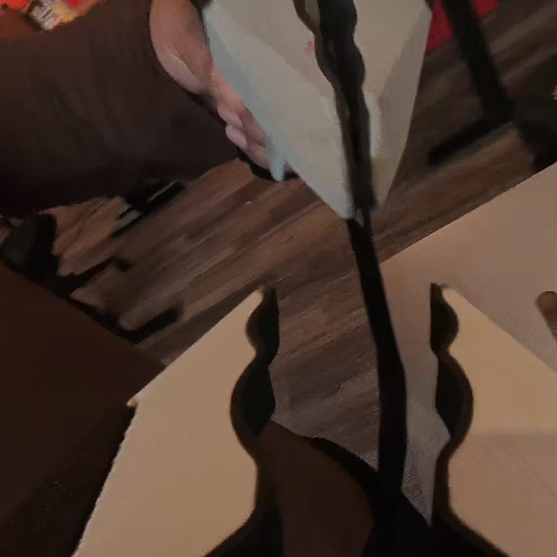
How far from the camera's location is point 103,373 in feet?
1.096

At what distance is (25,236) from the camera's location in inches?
102.14

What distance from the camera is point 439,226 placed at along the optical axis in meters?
1.679

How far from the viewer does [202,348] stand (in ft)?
0.362

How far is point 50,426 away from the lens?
0.280 metres
